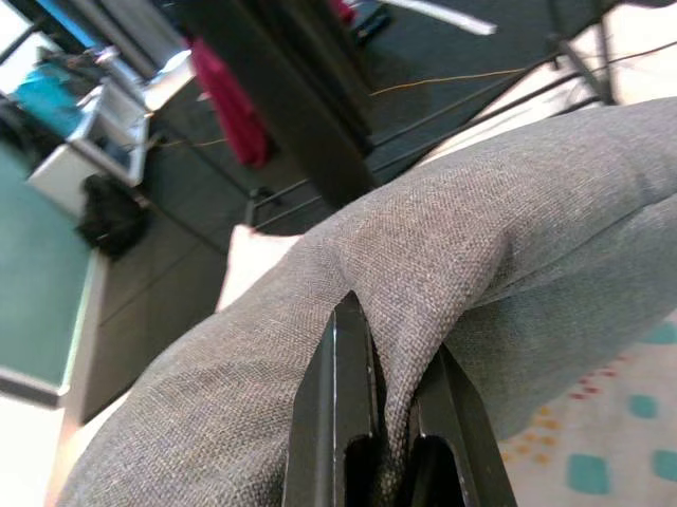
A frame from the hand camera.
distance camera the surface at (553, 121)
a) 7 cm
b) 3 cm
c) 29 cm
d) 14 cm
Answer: d)
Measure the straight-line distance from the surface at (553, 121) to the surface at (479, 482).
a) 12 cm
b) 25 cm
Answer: a)
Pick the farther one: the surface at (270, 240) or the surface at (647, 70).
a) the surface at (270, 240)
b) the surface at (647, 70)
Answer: b)
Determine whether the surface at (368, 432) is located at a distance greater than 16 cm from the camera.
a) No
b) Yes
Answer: a)
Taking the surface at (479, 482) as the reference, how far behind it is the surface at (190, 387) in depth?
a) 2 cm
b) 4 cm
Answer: b)
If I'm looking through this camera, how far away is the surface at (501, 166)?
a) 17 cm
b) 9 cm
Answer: b)
